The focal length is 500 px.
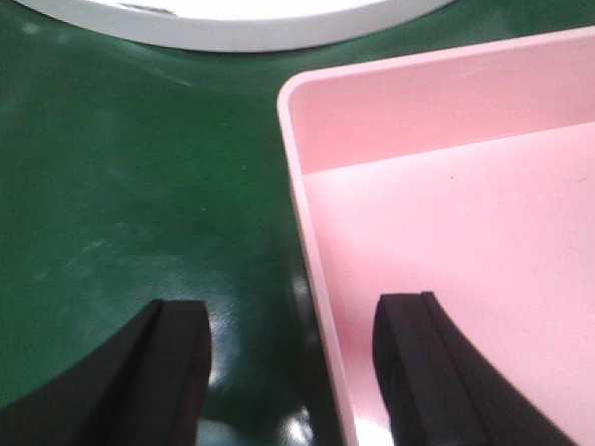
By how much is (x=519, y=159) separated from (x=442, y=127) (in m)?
0.062

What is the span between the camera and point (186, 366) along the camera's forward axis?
9.2 cm

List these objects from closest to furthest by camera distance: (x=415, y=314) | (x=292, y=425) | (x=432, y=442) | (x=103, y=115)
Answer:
(x=432, y=442) < (x=415, y=314) < (x=292, y=425) < (x=103, y=115)

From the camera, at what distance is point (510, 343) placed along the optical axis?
0.280 metres

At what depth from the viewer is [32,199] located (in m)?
0.308

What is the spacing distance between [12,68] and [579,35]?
34.1cm

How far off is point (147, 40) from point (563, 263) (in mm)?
292

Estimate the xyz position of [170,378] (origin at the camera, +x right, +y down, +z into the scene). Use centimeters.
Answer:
(-2.2, 2.7, 8.9)

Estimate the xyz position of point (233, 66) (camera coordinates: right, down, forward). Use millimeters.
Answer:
(-43, -106, 332)

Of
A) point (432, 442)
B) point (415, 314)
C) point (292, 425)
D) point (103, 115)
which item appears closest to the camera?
point (432, 442)

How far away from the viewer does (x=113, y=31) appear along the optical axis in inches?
12.52

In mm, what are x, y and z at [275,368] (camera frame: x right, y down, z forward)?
(-12, 81, 282)

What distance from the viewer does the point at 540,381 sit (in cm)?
27.4

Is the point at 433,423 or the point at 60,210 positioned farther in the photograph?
the point at 60,210

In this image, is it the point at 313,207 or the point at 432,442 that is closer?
the point at 432,442

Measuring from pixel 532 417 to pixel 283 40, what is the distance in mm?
286

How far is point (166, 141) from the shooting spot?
0.319 meters

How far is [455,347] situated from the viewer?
9.5cm

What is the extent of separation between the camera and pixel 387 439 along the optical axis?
0.263 m

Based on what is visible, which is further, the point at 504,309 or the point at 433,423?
the point at 504,309

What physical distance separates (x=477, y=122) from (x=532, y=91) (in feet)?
0.106

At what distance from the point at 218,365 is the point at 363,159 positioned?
0.149 m

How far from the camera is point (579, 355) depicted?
0.911ft
